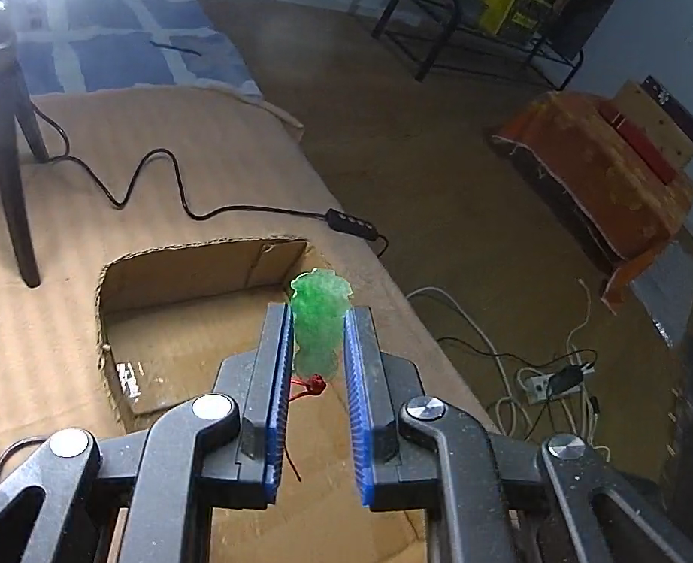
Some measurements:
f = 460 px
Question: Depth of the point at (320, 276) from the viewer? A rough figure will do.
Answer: 13 cm

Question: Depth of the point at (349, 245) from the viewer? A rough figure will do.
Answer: 48 cm

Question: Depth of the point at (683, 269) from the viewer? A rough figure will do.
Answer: 192 cm

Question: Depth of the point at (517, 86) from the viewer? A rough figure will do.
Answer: 227 cm

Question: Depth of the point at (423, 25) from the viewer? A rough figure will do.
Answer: 218 cm

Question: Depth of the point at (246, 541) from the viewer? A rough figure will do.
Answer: 26 cm

